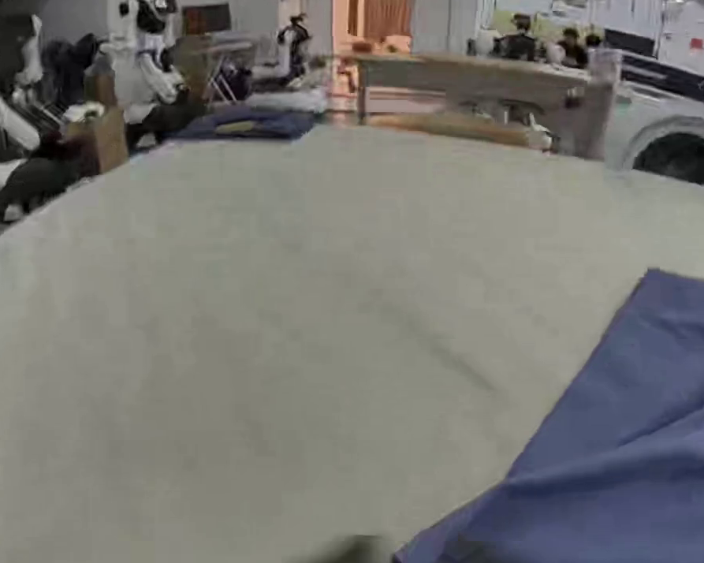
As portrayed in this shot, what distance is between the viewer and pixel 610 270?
0.44 meters

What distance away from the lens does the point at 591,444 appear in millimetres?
237

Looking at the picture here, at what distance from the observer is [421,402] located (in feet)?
0.92

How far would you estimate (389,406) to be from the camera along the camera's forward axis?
0.28m

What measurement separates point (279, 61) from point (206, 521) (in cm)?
380.6

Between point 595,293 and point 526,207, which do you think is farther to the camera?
point 526,207

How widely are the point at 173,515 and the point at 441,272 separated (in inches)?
12.31

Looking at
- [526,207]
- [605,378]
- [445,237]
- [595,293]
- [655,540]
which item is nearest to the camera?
[655,540]

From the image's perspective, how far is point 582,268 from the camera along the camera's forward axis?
0.44 meters

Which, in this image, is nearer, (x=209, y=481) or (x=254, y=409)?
(x=209, y=481)

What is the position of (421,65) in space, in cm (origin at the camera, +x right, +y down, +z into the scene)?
(20.9, -71.8, 137.8)

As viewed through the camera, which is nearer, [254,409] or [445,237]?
[254,409]

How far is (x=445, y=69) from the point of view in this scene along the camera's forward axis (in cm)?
136.1

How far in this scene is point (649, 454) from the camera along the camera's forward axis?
0.21m

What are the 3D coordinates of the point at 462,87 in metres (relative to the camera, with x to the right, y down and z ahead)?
(0.351, -0.662, 1.400)

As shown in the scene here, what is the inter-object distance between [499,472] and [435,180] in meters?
0.53

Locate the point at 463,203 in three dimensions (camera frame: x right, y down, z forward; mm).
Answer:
(149, -109, 596)

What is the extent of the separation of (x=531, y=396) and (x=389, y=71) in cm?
143.4

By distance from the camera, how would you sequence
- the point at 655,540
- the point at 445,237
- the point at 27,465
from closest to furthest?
the point at 655,540 → the point at 27,465 → the point at 445,237

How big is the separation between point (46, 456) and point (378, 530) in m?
0.22

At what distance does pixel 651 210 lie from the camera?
63.4 cm

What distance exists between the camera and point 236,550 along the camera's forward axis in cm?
19.3

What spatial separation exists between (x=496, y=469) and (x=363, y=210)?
39.1cm
